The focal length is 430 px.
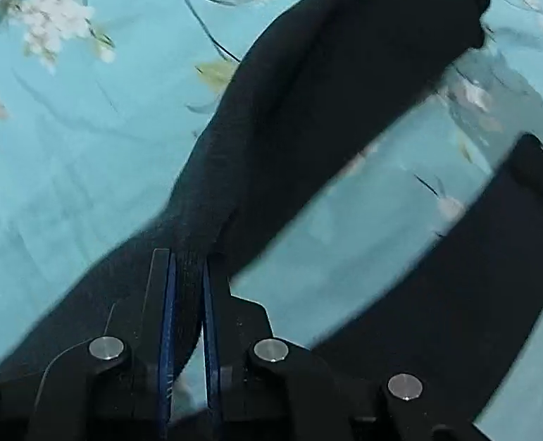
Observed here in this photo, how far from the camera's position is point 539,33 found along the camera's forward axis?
39.9 centimetres

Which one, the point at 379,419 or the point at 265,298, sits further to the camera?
the point at 265,298

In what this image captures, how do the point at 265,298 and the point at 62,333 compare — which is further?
the point at 265,298

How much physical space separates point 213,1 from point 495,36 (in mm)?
283

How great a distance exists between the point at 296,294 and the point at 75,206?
0.126 metres

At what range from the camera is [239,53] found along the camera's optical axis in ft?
0.841

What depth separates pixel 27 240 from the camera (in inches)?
7.65

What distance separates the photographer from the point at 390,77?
0.840ft

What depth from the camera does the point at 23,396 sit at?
63 millimetres

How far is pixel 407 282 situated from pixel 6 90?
262 mm

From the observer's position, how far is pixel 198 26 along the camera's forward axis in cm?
25.2

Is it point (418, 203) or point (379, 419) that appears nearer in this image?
point (379, 419)

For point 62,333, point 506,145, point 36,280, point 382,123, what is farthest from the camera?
point 506,145

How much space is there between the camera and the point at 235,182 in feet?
0.472

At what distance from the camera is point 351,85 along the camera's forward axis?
237 millimetres

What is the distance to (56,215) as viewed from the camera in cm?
20.3

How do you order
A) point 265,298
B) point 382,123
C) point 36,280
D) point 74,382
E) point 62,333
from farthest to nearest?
point 382,123 > point 265,298 > point 36,280 > point 62,333 > point 74,382

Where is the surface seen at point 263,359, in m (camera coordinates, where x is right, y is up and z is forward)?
(-0.001, -0.025, 0.074)

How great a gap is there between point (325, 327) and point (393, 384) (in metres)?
0.168

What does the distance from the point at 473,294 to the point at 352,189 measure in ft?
0.372

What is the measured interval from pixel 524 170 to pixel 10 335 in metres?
0.378

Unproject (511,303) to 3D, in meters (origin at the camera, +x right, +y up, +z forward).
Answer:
(0.177, -0.066, 0.280)

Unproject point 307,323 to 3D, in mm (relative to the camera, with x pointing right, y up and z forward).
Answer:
(21, -56, 234)
